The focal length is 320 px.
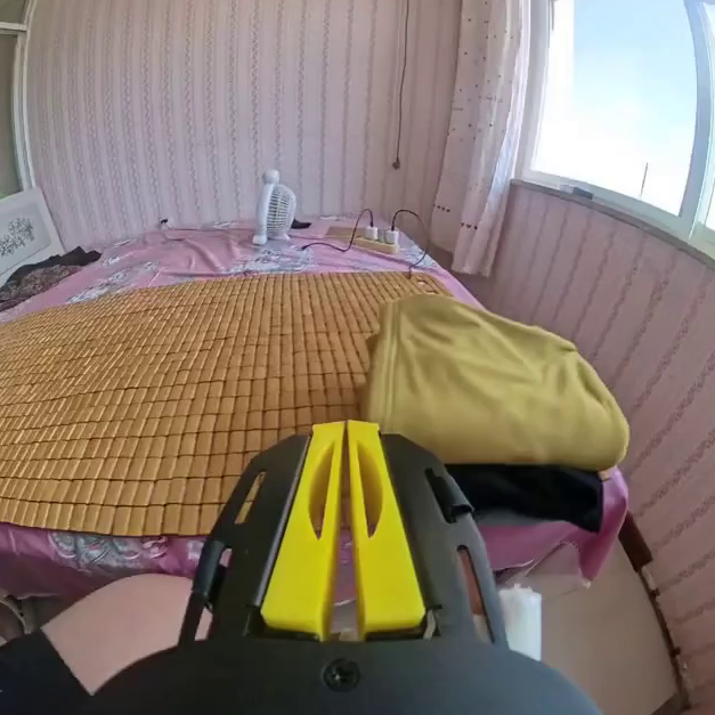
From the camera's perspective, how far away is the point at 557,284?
4.116 feet

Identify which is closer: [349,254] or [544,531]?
[544,531]

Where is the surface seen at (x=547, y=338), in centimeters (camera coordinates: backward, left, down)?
(-42.3, -27.4, -3.8)

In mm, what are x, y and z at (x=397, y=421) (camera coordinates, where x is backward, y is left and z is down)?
(-285, -37, 57)

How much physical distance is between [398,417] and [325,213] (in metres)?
1.973

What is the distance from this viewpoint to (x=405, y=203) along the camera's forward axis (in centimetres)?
203.8

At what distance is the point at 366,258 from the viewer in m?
1.175

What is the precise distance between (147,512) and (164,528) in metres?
0.036

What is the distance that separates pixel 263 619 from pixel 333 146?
218.7 cm

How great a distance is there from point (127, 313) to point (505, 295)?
5.469 feet

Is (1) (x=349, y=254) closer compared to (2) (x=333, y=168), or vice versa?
(1) (x=349, y=254)

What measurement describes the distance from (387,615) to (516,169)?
1.946 m

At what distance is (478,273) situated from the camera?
1658 mm

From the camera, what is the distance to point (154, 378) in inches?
20.94

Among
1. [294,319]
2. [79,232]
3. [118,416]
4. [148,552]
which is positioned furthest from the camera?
[79,232]

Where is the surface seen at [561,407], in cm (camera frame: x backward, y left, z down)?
(-31.3, -22.7, 4.6)

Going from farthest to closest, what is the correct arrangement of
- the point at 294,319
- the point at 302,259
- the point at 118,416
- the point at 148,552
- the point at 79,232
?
the point at 79,232 > the point at 302,259 > the point at 294,319 > the point at 118,416 > the point at 148,552

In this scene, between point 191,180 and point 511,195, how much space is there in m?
1.789

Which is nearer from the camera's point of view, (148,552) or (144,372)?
(148,552)

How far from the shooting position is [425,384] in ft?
1.043

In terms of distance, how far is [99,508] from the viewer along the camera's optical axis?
11.92 inches

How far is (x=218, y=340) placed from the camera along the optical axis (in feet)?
2.119

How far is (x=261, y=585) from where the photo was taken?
0.054 m
